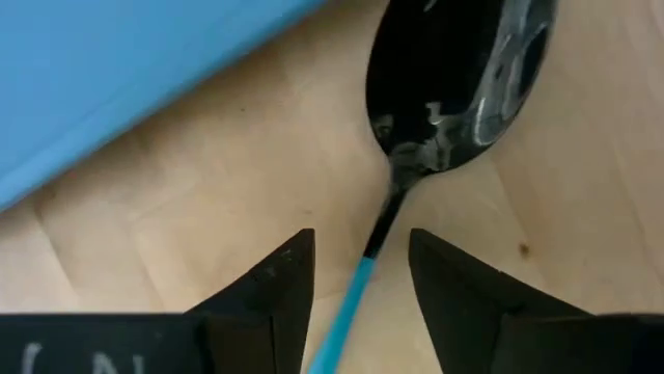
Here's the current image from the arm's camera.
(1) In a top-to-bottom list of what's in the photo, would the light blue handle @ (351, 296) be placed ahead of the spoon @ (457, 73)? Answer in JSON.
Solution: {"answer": "no"}
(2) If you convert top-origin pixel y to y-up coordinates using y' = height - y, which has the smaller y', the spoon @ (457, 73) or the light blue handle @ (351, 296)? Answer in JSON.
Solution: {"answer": "the light blue handle"}
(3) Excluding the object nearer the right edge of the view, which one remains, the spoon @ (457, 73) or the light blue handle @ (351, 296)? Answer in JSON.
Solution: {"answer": "the light blue handle"}
